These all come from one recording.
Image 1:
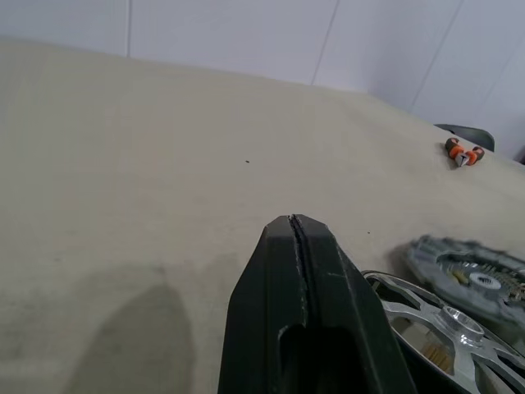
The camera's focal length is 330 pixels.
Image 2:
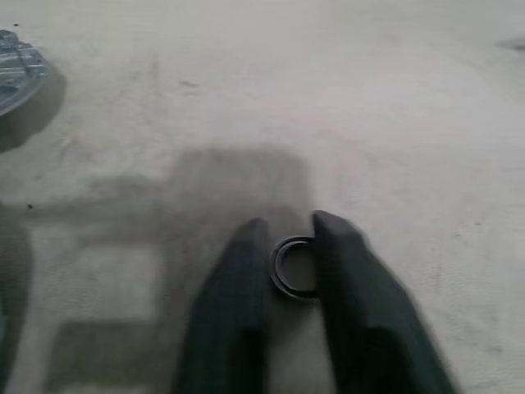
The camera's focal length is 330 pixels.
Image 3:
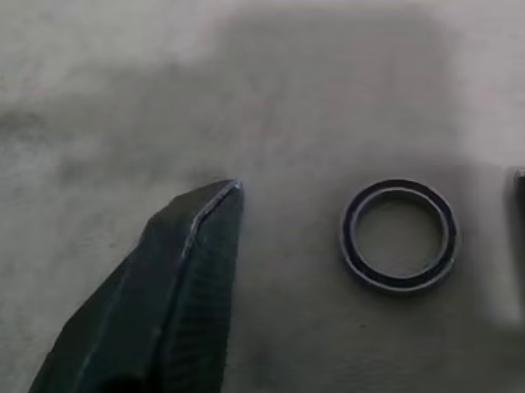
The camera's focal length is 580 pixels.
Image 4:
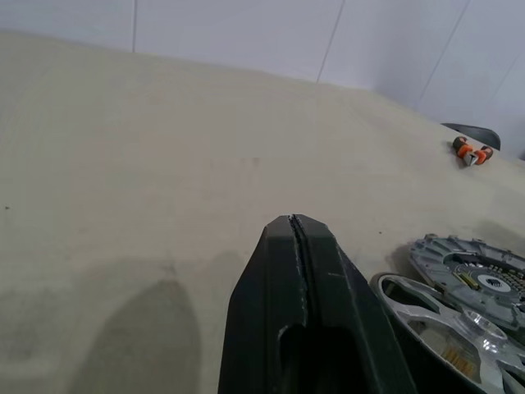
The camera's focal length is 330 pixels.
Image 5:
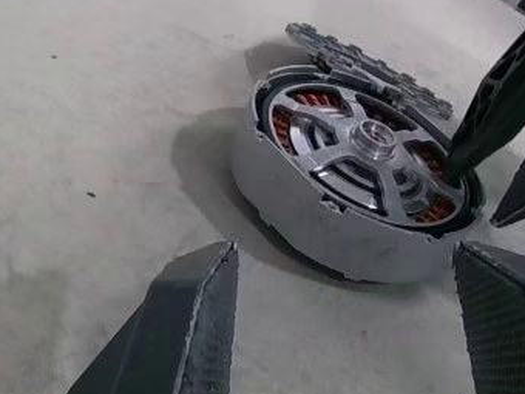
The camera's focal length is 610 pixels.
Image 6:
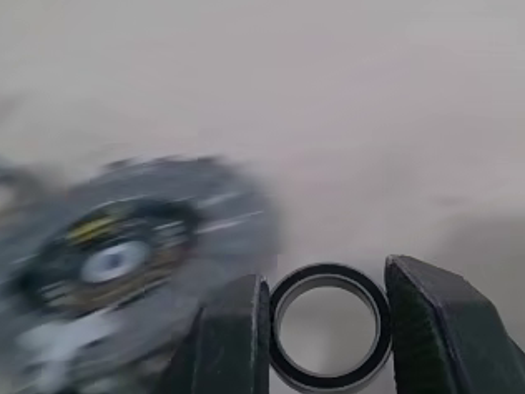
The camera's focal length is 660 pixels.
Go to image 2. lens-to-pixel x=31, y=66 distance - 13 cm
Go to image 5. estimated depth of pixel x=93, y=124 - 20 cm
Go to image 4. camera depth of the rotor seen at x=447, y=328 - 12 cm
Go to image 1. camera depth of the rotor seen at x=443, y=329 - 12 cm
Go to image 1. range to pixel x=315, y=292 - 6 cm
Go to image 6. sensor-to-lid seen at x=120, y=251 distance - 19 cm
